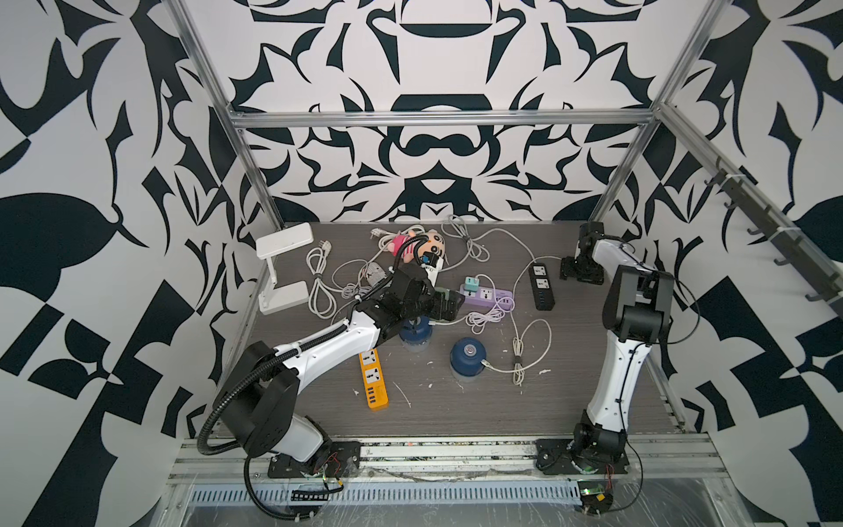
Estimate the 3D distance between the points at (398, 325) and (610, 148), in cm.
87.8
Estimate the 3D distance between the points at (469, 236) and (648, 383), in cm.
65.8
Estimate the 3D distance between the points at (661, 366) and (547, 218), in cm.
59.4
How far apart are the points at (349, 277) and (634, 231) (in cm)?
91.2
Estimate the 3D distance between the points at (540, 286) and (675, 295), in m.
0.339
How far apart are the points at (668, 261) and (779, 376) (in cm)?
34.7
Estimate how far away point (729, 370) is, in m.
0.725
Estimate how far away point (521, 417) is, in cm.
81.2
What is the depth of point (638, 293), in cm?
64.4
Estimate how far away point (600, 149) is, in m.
1.036
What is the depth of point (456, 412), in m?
0.819
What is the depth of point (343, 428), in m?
0.804
